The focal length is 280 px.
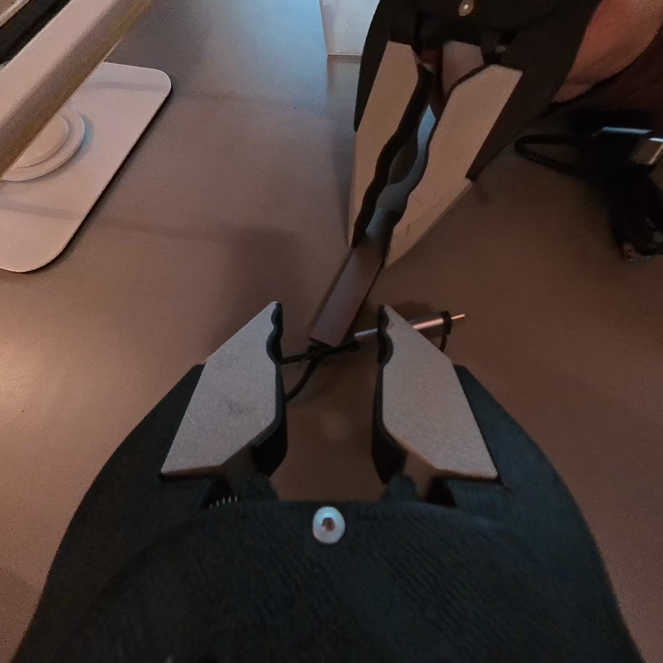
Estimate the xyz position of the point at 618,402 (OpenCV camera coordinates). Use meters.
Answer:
(0.159, 0.039, 0.154)

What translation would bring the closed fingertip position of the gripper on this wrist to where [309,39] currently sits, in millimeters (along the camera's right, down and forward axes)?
(-21, -272, 121)

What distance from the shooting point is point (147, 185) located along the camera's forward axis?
0.228 metres

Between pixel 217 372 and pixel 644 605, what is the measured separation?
0.702ft

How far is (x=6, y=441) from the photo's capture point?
170mm

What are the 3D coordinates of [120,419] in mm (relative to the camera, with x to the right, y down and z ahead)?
(-129, 54, 170)

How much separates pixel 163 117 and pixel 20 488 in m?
0.300

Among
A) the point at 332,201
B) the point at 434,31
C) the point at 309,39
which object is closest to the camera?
the point at 434,31

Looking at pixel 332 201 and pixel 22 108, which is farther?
pixel 332 201

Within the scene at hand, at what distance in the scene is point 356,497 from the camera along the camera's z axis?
0.487 ft

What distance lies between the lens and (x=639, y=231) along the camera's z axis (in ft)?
0.542

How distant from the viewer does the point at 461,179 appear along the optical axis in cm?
13.6

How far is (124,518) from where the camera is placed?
0.054 meters

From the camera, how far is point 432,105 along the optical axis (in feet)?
0.553

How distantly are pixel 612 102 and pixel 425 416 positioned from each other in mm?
257

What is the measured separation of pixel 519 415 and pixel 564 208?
0.492ft

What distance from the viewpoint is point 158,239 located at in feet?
0.690

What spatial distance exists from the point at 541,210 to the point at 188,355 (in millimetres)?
261

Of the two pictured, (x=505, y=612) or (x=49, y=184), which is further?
(x=49, y=184)

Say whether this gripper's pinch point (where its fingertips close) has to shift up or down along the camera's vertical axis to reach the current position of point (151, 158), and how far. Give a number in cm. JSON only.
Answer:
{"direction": "up", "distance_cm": 13.2}

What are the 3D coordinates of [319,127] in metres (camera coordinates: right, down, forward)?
(-0.010, -0.172, 0.235)

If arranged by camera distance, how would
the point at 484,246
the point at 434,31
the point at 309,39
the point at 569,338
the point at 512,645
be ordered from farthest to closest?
the point at 309,39
the point at 484,246
the point at 569,338
the point at 434,31
the point at 512,645

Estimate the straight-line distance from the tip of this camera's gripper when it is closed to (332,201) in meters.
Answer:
0.102

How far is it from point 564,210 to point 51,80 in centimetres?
31.1

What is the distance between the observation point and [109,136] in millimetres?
243

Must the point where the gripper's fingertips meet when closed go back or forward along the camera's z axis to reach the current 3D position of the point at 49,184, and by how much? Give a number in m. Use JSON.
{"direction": "forward", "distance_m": 0.078}

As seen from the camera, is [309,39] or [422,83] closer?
[422,83]
